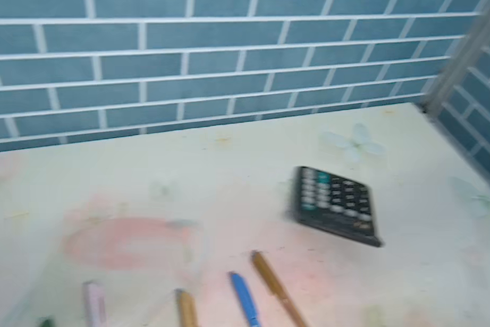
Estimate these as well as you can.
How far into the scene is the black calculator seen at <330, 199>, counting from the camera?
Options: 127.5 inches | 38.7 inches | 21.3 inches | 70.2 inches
21.3 inches
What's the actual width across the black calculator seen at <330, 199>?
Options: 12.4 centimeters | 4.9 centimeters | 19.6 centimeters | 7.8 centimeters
12.4 centimeters
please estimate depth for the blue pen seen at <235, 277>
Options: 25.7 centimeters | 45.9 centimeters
45.9 centimeters
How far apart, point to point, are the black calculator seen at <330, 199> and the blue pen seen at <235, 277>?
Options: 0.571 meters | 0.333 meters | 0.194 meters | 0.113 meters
0.194 meters
